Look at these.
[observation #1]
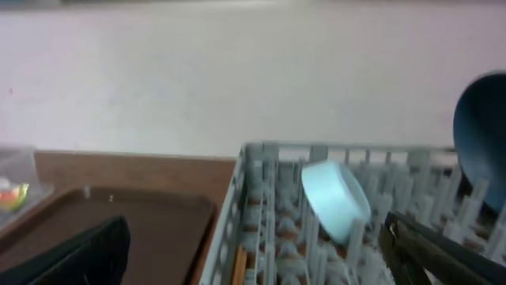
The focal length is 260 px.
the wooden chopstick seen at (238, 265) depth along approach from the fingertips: 16cm
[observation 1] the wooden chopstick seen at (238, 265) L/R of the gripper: Left
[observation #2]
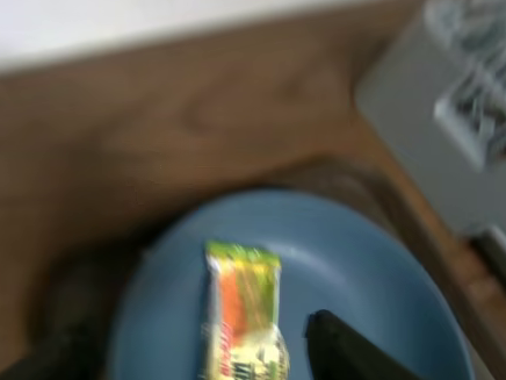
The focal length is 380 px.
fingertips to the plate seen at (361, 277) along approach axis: 14cm
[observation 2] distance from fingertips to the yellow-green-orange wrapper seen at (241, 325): 16cm
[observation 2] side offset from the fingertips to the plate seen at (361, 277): 11cm right
